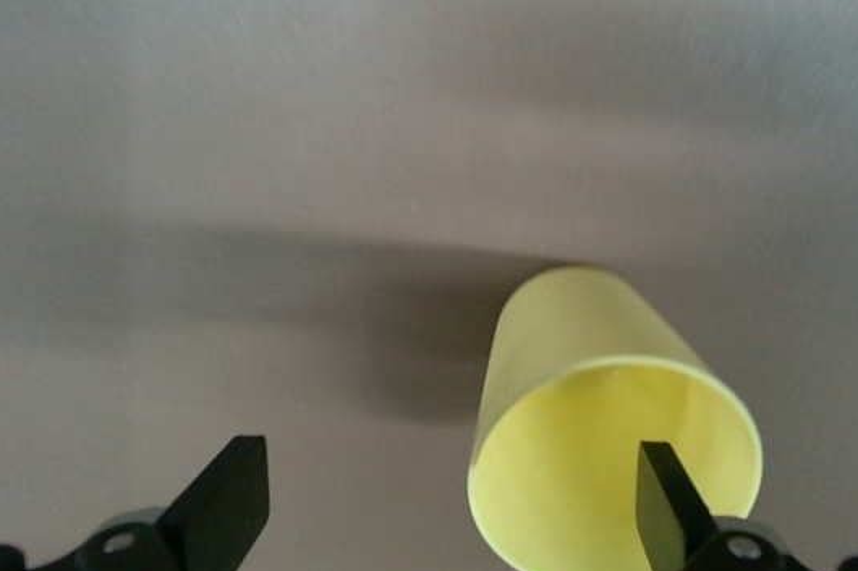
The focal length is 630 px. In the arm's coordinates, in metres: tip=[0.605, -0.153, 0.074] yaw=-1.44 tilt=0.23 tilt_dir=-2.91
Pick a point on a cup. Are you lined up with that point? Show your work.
Cup: pixel (562, 440)
Where the gripper would land: (461, 343)
Offset right in the picture ~ 0.035 m
Offset up in the picture ~ -0.020 m
Picture right, in the arm's axes = (cos(yaw), sin(yaw)) = (cos(-1.44), sin(-1.44)) = (0.130, -0.991)
Picture up, in the arm's axes = (-sin(yaw), cos(yaw)) = (0.991, 0.130)
Move = offset right * picture right + offset up * picture up = 0.035 * (0.130, -0.991) + (-0.020) * (0.991, 0.130) = (-0.015, -0.037) m
New position = tip + move = (0.605, -0.153) + (-0.015, -0.037) = (0.590, -0.190) m
Length of the move = sqrt((-0.015)**2 + (-0.037)**2) = 0.040 m
Lined up (within 0.02 m)? 0.040 >= 0.02, so no
